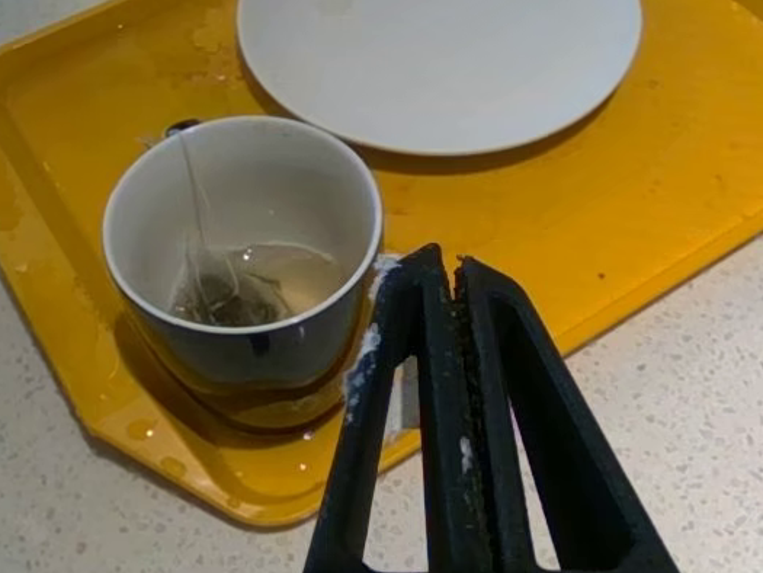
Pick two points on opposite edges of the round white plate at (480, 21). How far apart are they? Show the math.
Physical size ≈ 20.2 cm
Edge pixels: (237, 21), (641, 21)
Size in the image = 641 − 237 = 404 px
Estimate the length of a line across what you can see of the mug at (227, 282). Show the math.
Physical size ≈ 9.9 cm
Edge pixels: (199, 397), (270, 116)
Size in the image = √((270 − 199)² + (397 − 116)²) = 290 px
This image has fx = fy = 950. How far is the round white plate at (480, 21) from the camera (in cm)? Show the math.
Depth = focal length × physical size / size in the image = 950 × 20.2 / 404 = 47.5 cm
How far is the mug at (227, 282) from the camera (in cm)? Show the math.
Depth = focal length × physical size / size in the image = 950 × 9.9 / 290 = 32.4 cm
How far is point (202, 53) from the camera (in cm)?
48.5
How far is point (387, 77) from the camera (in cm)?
46.1
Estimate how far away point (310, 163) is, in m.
0.328
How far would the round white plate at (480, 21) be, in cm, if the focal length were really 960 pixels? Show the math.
Depth = focal length × physical size / size in the image = 960 × 20.2 / 404 = 48.0 cm
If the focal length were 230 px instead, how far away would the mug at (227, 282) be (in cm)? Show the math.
Depth = focal length × physical size / size in the image = 230 × 9.9 / 290 = 7.9 cm
